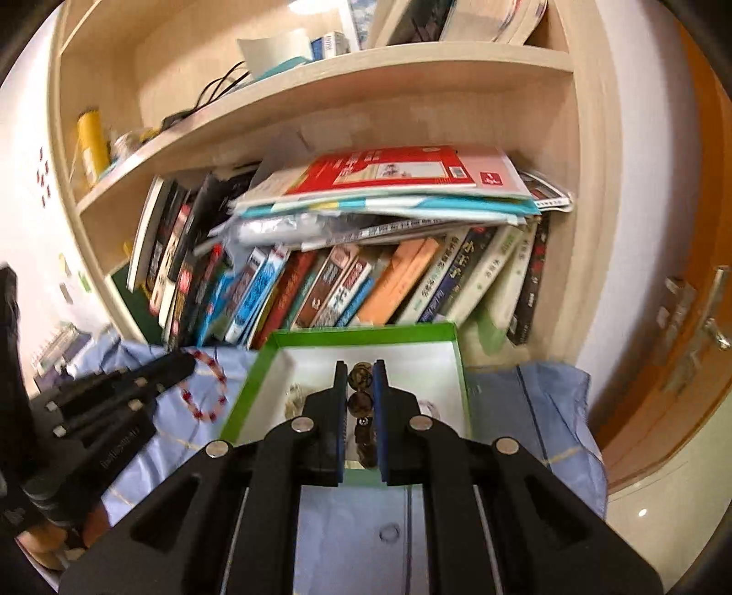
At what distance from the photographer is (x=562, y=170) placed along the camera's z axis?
221 millimetres

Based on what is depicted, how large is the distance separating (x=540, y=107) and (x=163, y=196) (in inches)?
20.99

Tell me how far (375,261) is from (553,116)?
11.21 inches

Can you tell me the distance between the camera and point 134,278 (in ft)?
1.299

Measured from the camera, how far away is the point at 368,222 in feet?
0.940

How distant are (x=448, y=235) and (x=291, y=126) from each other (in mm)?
342

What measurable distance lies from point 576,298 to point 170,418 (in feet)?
2.044

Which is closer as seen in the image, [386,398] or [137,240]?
[386,398]

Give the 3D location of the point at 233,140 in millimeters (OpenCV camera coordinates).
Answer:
(-252, -308, 446)

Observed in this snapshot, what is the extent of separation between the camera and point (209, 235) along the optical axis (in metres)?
0.347

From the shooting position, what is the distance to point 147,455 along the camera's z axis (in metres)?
0.305

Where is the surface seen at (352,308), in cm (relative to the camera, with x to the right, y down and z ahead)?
(-1.4, 1.4, 40.3)

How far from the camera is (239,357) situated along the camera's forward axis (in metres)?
0.457

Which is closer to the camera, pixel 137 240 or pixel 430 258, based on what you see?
pixel 430 258

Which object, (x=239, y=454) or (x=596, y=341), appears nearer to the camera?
(x=239, y=454)

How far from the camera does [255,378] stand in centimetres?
36.7

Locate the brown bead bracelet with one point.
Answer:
[359,403]

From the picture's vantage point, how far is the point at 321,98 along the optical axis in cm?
28.8
